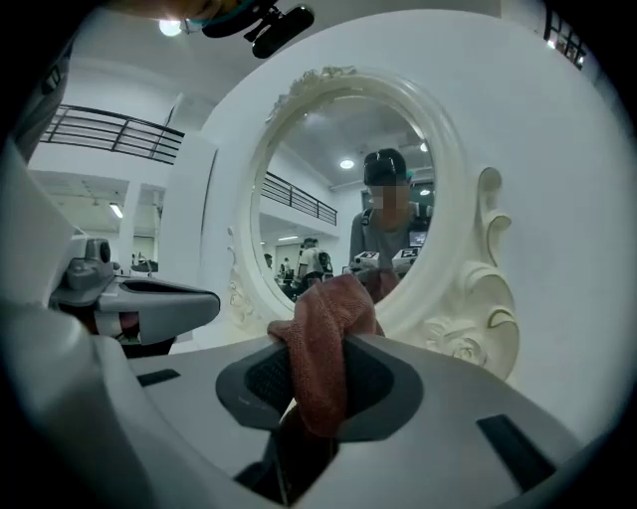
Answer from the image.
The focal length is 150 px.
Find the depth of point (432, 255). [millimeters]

Roughly 159 millimeters.

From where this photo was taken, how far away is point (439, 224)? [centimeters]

Maybe 15.8 centimeters.

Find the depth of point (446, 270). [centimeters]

It's about 14.6 centimeters away.

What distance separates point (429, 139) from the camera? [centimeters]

Approximately 16.4 centimeters.

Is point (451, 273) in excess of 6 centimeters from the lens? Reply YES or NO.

YES.

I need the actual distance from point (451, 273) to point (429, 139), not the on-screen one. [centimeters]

Just about 19.8 centimeters.

